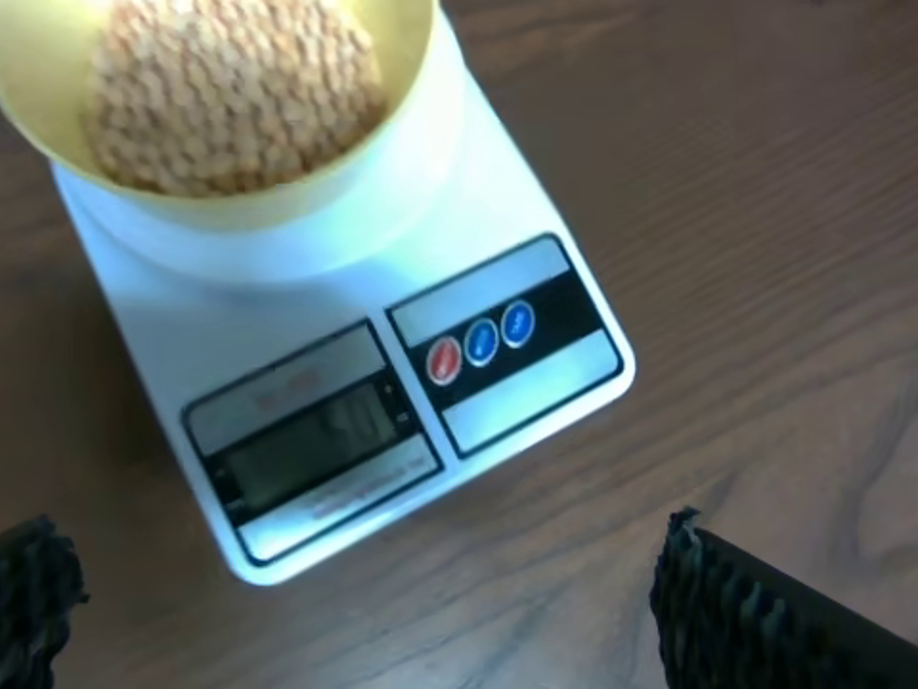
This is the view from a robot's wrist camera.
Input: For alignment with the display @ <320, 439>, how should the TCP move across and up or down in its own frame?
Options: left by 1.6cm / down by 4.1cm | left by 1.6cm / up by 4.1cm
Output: left by 1.6cm / down by 4.1cm
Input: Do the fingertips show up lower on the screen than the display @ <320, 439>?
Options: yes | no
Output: yes
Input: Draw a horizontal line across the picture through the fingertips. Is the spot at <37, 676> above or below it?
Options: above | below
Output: below
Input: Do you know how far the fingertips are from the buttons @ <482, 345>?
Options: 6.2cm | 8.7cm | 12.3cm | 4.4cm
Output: 12.3cm
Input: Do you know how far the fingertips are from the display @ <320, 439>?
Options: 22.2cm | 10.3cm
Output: 10.3cm
